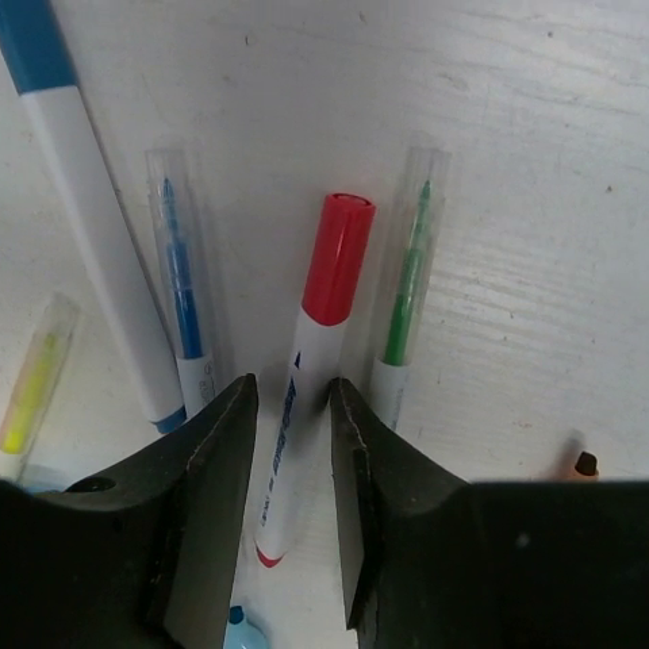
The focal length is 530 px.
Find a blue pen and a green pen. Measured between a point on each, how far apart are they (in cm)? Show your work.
Blue pen: at (175, 212), depth ≈ 13.2 cm
Green pen: at (418, 208), depth ≈ 12.7 cm
Difference across the image ≈ 6.0 cm
Depth difference = 13.2 − 12.7 = 0.5 cm
Straight-line distance = √(difference across the image² + depth difference²) = √(6.0² + 0.5²) = 6.0 cm
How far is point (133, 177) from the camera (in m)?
0.130
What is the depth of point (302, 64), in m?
0.115
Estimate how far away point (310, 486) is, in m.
0.171
